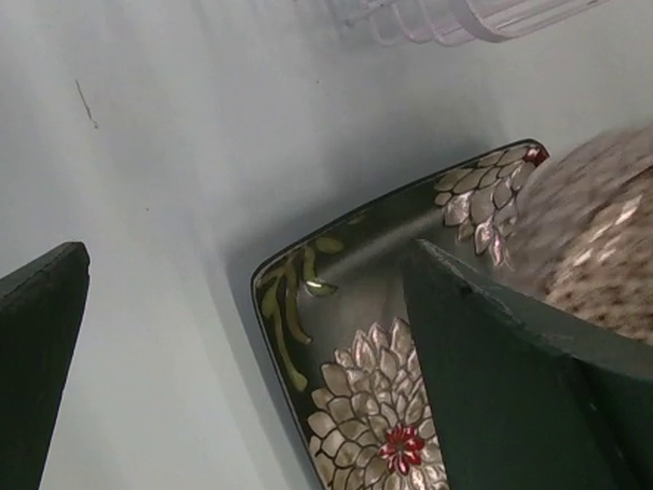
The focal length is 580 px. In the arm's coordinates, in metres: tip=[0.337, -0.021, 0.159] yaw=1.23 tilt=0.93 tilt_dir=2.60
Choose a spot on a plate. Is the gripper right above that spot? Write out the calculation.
Plate: at (378, 419)
Where the gripper would land: (169, 227)
Gap right in the image: about 0.115 m
Gap up in the image: about -0.109 m
Image right, in the arm's axes = (cos(yaw), sin(yaw)) = (cos(1.23), sin(1.23)) = (0.334, 0.942)
Image up, in the arm's axes = (-sin(yaw), cos(yaw)) = (-0.942, 0.334)
Move = gap right * image right + gap up * image up = 0.115 * (0.334, 0.942) + (-0.109) * (-0.942, 0.334) = (0.141, 0.072) m
Target = tip + move = (0.337, -0.021) + (0.141, 0.072) = (0.478, 0.051) m
Length of the move = sqrt(0.141^2 + 0.072^2) = 0.158 m
Lined up (within 0.02 m)? 0.158 >= 0.02, so no
